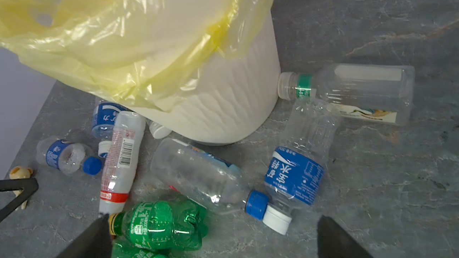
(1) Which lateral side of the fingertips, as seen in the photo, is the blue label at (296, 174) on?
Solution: right
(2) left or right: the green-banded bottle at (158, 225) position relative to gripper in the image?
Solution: left
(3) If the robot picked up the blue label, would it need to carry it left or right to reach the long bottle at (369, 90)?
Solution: right
